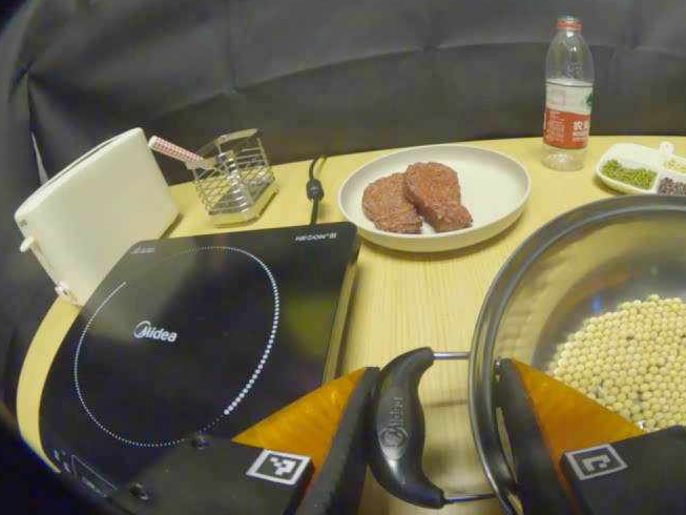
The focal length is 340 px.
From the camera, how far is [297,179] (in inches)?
19.87

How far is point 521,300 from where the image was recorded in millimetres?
160

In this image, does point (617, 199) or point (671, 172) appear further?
point (671, 172)

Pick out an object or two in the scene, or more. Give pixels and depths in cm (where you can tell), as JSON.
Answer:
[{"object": "soybeans", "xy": [672, 368], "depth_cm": 12.3}, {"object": "induction cooktop", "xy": [201, 336], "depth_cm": 20.5}, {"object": "white toaster", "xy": [96, 210]}, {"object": "wire rack", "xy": [235, 179]}, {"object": "water bottle", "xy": [566, 95]}, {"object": "plate", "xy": [495, 184], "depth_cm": 34.6}]

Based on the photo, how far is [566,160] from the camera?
334mm

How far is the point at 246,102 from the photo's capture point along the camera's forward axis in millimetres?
503

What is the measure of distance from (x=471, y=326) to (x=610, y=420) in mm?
157

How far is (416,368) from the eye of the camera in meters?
0.129

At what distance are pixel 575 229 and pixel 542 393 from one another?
0.120 metres

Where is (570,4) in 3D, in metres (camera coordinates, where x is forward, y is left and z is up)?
(0.274, -0.311, 0.438)

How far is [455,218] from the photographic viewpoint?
0.297 metres

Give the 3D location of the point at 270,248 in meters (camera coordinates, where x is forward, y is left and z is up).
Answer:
(0.272, 0.060, 0.007)

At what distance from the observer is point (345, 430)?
0.324 ft

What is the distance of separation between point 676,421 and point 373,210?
0.337 meters

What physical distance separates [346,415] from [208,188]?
0.408m

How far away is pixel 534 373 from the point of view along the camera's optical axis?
11.4cm

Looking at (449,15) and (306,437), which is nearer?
(306,437)

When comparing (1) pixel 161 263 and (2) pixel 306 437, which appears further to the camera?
(1) pixel 161 263
